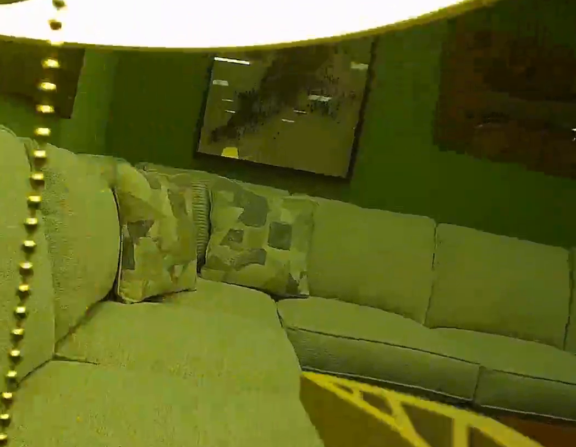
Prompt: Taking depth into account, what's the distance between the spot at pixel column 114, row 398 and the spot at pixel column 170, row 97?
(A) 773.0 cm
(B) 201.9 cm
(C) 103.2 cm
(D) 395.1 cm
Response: (B)

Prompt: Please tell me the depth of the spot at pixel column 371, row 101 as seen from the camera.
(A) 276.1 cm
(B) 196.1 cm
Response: (A)

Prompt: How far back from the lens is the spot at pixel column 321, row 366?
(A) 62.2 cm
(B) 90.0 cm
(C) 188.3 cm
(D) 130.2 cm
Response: (C)

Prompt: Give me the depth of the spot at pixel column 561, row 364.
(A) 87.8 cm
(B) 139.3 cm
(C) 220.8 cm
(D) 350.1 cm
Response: (C)

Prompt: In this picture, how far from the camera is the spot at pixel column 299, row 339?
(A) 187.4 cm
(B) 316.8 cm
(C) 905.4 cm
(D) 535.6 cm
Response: (A)

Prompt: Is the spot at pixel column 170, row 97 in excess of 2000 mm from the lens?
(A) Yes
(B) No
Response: (A)

